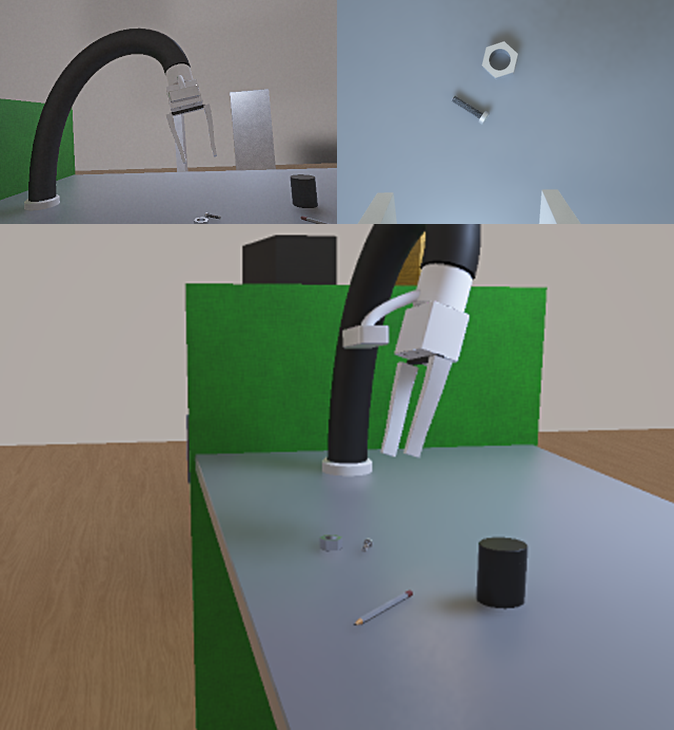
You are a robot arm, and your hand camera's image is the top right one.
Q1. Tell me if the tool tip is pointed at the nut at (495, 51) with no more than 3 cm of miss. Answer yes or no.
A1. no

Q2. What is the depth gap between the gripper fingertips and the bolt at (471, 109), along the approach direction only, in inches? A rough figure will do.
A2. 5 in

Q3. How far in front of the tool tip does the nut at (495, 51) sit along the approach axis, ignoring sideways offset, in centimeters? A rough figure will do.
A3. 13 cm

